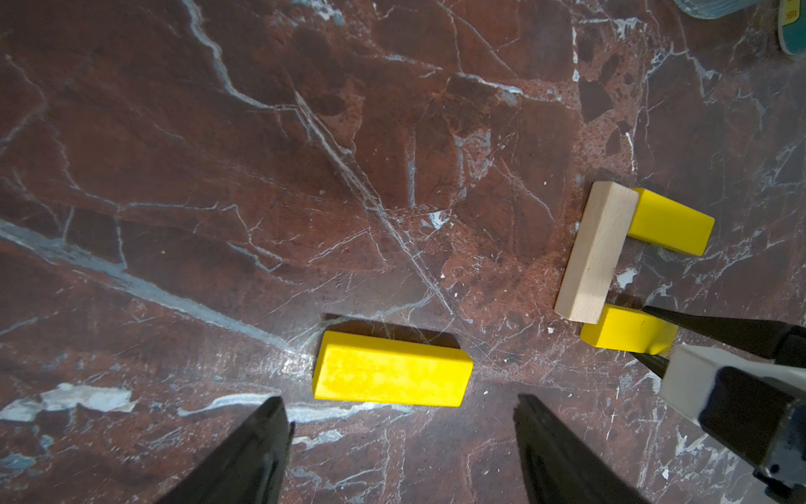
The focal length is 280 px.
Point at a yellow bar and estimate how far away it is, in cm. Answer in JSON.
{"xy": [628, 329], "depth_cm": 21.4}
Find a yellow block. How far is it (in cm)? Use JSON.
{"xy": [373, 370], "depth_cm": 15.2}
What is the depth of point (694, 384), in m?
0.134
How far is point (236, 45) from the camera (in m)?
0.119
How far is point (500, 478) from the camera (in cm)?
22.3
